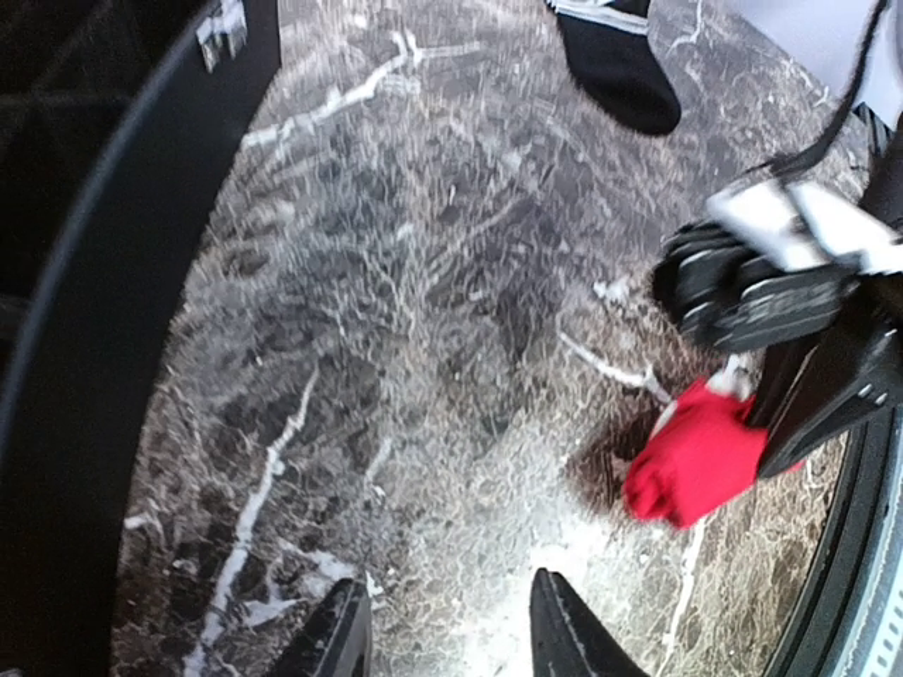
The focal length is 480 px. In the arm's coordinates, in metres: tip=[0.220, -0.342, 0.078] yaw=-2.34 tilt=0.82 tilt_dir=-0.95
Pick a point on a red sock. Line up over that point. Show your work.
Red sock: pixel (700, 461)
Spot straight below the gripper: (413, 571)
Error right in the image ≈ 0.095 m
Error up in the image ≈ 0.031 m
Image right, in the arm's axes = (cos(yaw), sin(yaw)) = (cos(-2.34), sin(-2.34)) = (-0.696, -0.718)
Image up, in the arm's axes = (-sin(yaw), cos(yaw)) = (0.718, -0.696)
Move = error right × image right + error up × image up = 0.095 × (-0.696, -0.718) + 0.031 × (0.718, -0.696) = (-0.044, -0.090) m
Goal = tip + move = (0.220, -0.342) + (-0.044, -0.090) = (0.176, -0.432) m
Length of the move = √((-0.044)² + (-0.090)²) = 0.100 m
Lined up already (within 0.02 m)? 0.100 ≥ 0.02, so no
